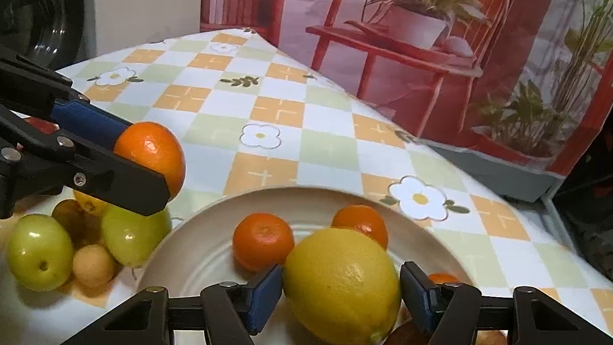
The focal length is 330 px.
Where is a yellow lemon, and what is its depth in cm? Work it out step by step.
Position in the image: (340, 283)
Opposite edges: (294, 313), (392, 264)
Span in the image = √((392 − 294)² + (313 − 264)²) = 110 px
Actual span ≈ 5.0 cm
Distance = focal length × actual span ÷ span in the image = 330 × 5.0 ÷ 110 = 15.0 cm
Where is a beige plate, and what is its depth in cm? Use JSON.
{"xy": [192, 260], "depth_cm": 17.9}
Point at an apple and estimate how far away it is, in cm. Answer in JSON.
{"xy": [130, 236], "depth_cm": 15.4}
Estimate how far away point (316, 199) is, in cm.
22.3
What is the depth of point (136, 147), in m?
0.12
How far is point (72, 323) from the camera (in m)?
0.13
